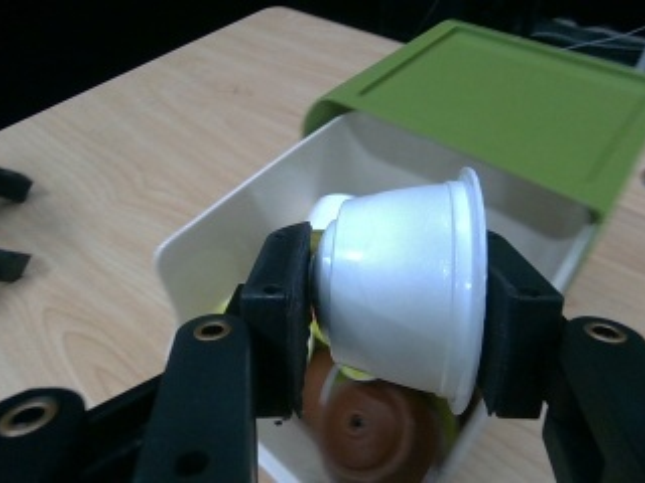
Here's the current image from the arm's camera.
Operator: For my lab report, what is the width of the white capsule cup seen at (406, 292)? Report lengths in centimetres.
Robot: About 3 cm, judging by the image.
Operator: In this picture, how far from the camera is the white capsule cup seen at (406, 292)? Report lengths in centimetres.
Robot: The depth is 8 cm.
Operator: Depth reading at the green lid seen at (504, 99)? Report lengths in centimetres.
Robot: Roughly 22 cm.
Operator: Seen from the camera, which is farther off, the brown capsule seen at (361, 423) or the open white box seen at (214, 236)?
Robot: The open white box, it's more distant.
